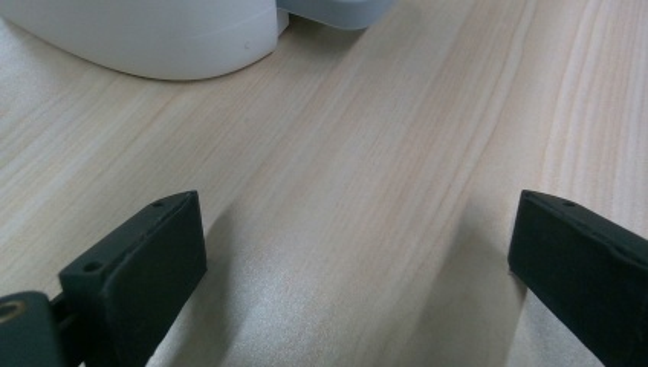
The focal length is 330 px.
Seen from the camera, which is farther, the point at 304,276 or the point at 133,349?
the point at 304,276

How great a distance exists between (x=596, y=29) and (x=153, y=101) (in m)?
0.201

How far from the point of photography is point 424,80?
5.45 inches

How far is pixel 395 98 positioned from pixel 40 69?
0.149 metres

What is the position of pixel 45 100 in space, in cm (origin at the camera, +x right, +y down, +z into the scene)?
(-11.1, -3.3, 13.1)

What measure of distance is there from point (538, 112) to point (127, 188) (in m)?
0.157

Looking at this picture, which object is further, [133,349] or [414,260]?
[414,260]

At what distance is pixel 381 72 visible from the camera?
14.0cm

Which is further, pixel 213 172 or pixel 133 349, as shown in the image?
pixel 213 172

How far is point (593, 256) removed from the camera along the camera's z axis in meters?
0.062

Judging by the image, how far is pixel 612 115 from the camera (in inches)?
5.17

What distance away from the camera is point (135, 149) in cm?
12.1

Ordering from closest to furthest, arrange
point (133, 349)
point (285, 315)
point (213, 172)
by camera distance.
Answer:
point (133, 349) → point (285, 315) → point (213, 172)

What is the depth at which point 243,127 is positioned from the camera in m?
0.126

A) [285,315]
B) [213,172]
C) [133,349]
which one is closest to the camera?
[133,349]

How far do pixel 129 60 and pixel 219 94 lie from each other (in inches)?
1.39

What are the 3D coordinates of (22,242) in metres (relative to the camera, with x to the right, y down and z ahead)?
(-0.096, 0.019, 0.104)

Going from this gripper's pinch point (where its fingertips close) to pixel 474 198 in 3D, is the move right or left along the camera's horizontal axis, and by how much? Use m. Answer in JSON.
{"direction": "right", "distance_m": 0.042}

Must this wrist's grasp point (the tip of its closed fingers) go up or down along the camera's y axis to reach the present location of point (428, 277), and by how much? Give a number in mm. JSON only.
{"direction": "down", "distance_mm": 21}

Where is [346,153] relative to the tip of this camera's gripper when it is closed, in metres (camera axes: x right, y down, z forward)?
(-0.002, -0.018, 0.008)

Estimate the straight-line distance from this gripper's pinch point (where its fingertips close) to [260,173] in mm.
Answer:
34

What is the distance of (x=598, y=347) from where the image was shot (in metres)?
0.063

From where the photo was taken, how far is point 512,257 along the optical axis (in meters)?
0.093

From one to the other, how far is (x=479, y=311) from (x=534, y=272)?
0.079 ft

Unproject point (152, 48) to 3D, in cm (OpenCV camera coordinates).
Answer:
(-6.2, -4.9, 11.9)

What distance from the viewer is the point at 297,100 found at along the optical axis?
13.2 cm

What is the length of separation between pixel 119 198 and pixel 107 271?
2.50 inches
